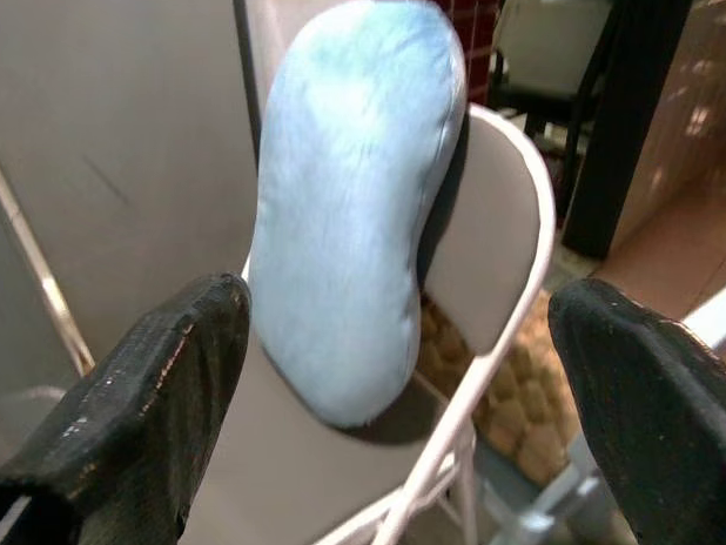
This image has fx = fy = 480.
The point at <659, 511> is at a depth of 7.0 cm.
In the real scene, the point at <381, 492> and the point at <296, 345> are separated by 18.9 cm, point to point.
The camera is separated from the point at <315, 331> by 53.5 cm.
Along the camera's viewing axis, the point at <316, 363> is 53.7 cm out.
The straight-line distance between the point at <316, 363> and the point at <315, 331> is 3.6 cm.
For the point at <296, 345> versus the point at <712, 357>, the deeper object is the point at <296, 345>.
